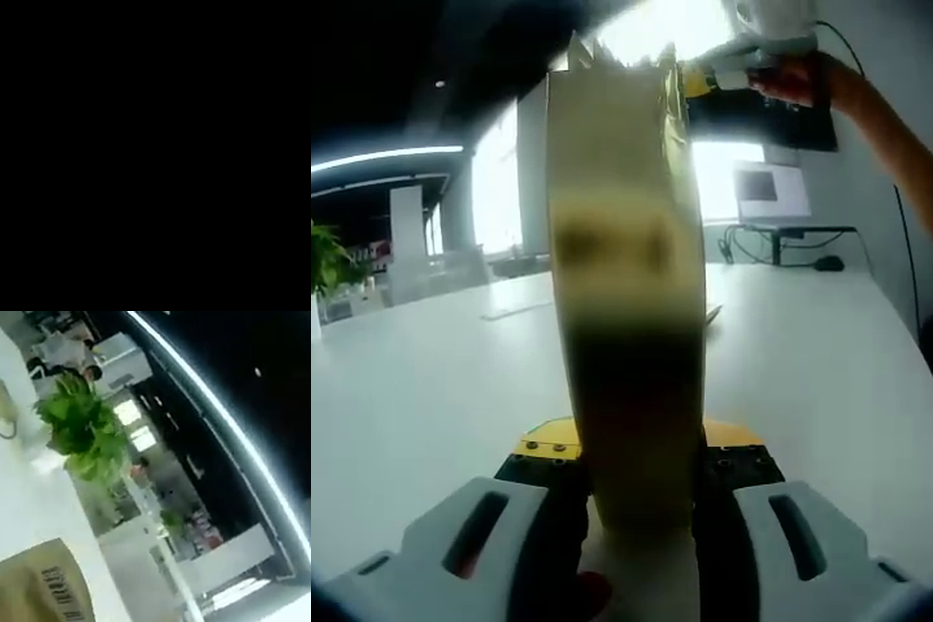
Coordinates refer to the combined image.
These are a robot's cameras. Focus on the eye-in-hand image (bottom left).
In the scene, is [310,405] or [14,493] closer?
[14,493]

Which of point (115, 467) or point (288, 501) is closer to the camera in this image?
point (115, 467)

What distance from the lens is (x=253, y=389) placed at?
3.252 m

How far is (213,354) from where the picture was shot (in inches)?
142.86

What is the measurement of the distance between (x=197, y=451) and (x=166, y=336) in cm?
226.8

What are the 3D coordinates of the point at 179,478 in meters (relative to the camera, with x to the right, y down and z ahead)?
(0.495, 0.240, 5.835)

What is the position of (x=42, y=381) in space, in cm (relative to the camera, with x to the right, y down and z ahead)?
(-70.0, -57.0, 169.3)

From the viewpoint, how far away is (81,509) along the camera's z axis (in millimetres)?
1120

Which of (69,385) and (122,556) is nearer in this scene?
(69,385)

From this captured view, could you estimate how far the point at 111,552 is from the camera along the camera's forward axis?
1143 millimetres

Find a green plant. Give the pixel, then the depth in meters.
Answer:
[85,426], 0.794 meters

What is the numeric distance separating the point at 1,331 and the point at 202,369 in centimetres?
314.2

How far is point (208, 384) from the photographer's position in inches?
163.58

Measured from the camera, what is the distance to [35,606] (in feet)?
0.337

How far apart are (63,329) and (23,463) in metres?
5.605

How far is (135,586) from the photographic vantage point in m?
1.073

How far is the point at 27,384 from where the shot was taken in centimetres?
136.4

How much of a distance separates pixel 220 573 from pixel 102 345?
4723mm
